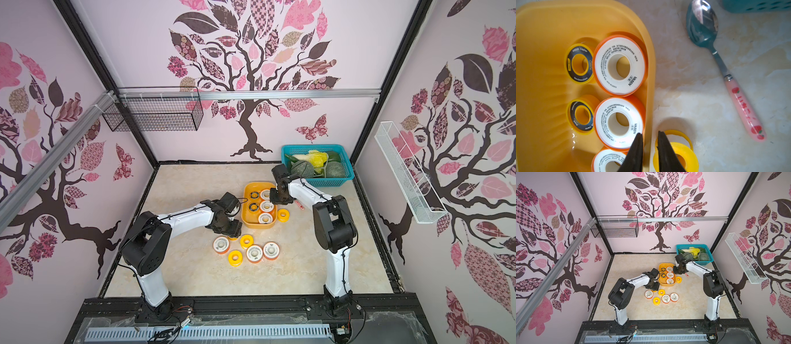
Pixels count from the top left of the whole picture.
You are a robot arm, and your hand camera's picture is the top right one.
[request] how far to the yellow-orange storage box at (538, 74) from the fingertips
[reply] 174 millimeters
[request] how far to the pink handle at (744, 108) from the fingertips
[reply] 118 millimeters
